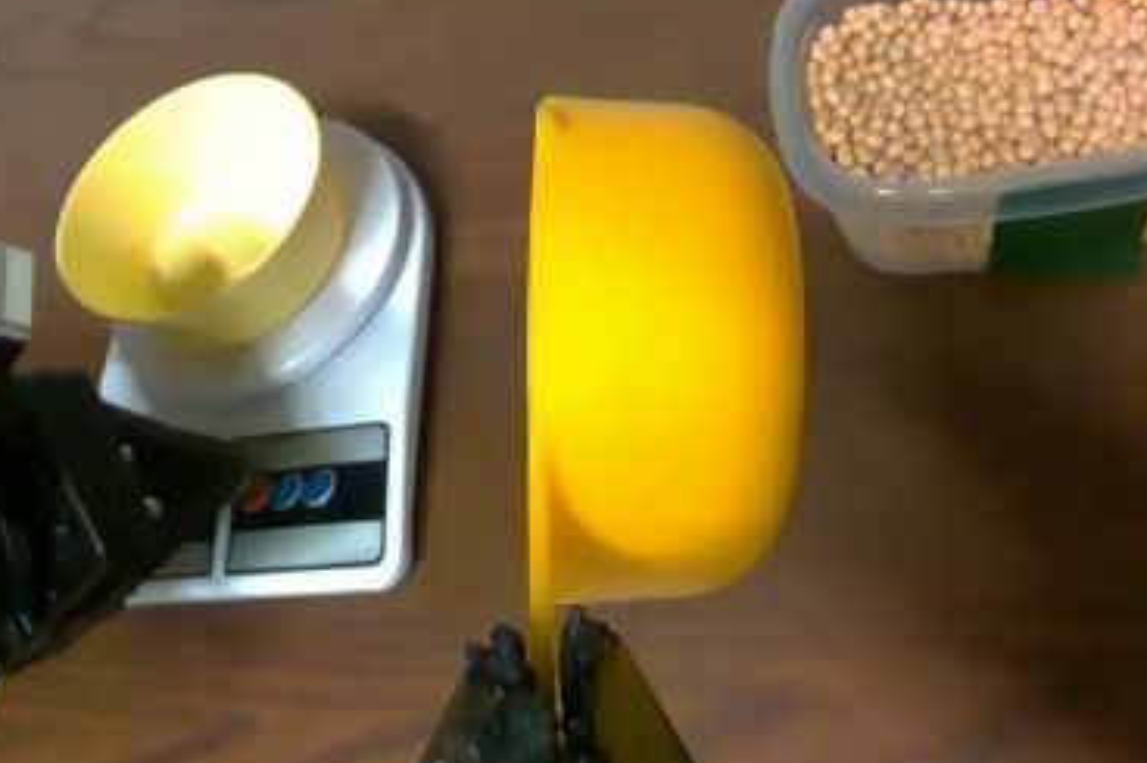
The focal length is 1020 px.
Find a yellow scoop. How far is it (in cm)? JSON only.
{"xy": [665, 235], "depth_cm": 9.9}
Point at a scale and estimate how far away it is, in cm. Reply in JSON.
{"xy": [303, 393], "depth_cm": 40.6}
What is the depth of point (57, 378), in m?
0.303
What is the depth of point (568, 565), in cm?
9.7
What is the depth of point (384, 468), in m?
0.381
